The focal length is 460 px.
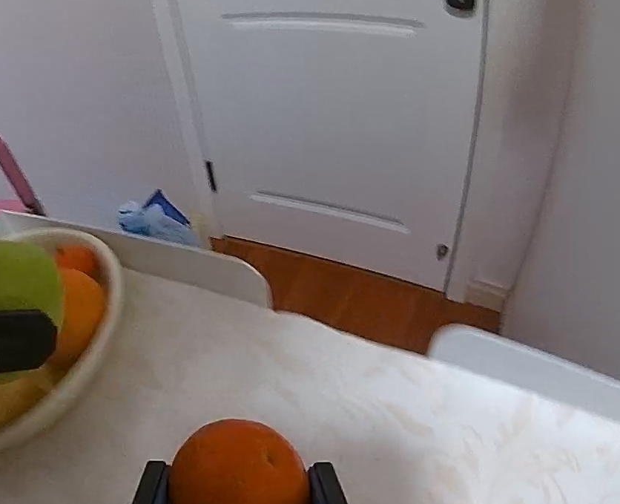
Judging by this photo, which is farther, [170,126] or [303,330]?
[170,126]

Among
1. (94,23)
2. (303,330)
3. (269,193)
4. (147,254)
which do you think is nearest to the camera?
(303,330)

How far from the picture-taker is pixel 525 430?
0.214 meters

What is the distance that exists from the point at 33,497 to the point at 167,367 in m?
0.110

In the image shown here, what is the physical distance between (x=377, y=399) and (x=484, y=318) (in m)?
1.124

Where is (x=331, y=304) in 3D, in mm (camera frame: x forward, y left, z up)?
(1291, -60, -148)

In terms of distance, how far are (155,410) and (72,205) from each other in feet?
2.888

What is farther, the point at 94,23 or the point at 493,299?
the point at 493,299

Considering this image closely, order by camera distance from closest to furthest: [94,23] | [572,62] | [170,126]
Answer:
[572,62], [94,23], [170,126]

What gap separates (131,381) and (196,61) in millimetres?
1090

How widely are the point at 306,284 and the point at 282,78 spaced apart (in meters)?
0.602

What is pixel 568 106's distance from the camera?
0.805 metres

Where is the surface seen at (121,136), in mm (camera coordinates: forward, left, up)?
(1063, 456, 313)

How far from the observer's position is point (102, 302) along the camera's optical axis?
0.806 feet

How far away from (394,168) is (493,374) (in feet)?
3.153

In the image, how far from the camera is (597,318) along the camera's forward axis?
44.0 cm

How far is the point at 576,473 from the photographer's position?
19.3 centimetres

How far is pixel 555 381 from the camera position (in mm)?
213

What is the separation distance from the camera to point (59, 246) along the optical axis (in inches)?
12.18

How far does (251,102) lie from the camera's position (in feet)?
3.833

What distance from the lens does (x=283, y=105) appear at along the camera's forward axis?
114.9 cm

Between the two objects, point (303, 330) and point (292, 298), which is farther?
point (292, 298)

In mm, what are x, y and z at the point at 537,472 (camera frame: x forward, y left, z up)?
(196, -124, -104)
